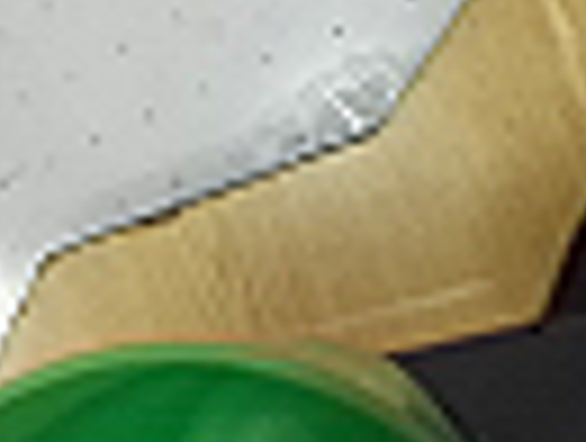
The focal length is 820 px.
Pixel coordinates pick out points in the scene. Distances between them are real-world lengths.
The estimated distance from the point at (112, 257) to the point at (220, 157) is 55 mm.
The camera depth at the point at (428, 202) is 230 mm.
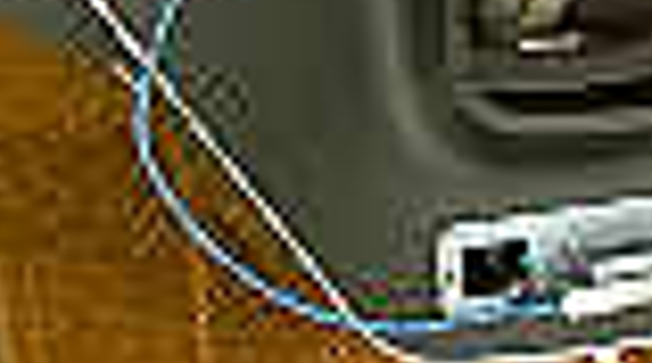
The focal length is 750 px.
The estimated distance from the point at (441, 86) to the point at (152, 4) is 147 mm.
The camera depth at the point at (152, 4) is 360 mm.
